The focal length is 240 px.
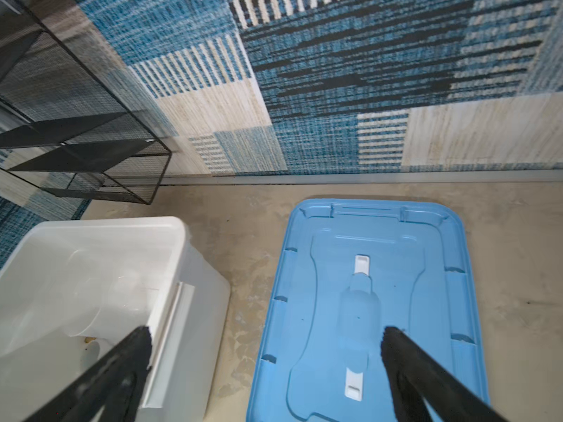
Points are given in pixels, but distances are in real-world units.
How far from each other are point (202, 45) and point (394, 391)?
0.398 metres

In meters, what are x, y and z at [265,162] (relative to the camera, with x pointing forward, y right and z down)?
(0.500, -0.035, -0.096)

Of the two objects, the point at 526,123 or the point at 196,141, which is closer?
the point at 526,123

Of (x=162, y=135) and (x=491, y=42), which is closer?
(x=491, y=42)

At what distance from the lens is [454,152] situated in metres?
0.387

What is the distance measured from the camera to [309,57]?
12.42 inches

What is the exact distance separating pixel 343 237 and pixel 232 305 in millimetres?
206

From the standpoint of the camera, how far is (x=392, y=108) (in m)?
0.349

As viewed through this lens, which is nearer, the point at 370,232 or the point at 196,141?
the point at 370,232

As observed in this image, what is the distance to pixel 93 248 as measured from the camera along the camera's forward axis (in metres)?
0.403

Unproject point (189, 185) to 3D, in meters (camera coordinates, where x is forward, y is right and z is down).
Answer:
(0.563, -0.225, -0.058)

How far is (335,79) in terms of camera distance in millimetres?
331

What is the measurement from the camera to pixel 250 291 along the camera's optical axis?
15.34 inches

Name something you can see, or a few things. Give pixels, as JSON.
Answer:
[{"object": "clear beaker", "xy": [97, 292]}]

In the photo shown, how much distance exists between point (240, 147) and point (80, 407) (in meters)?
0.458

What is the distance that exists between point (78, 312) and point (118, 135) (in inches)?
13.73

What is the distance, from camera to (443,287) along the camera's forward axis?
0.315m

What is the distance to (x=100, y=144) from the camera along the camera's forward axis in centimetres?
50.9
